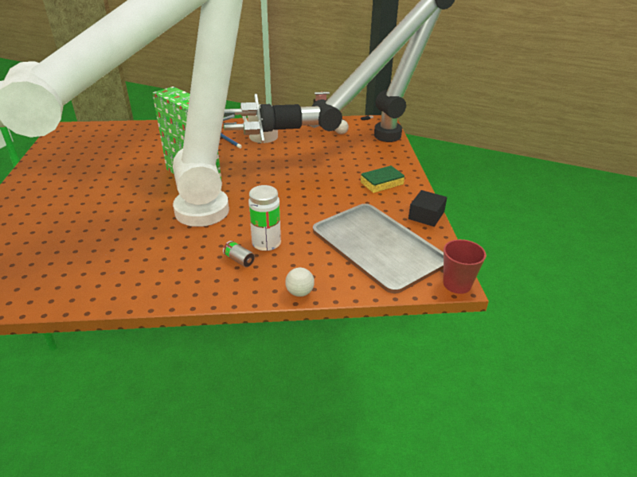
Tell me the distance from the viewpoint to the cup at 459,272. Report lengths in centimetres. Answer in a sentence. The depth of the cup at 459,272 is 95.0 centimetres.
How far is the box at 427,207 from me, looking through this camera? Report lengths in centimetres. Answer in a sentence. The camera sees the box at 427,207 at a depth of 115.5 centimetres.
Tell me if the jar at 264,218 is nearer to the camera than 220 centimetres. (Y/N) Y.
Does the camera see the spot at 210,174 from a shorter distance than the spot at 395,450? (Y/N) Y.
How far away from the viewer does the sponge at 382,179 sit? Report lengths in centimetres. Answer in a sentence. From the viewpoint of this photo, the sponge at 382,179 is 128.7 centimetres away.
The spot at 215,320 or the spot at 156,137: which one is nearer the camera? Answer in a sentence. Comparing the spot at 215,320 and the spot at 156,137, the smaller distance from the camera belongs to the spot at 215,320.
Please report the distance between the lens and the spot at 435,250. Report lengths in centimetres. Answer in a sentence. Along the camera's viewing axis, the spot at 435,250 is 108.5 centimetres out.
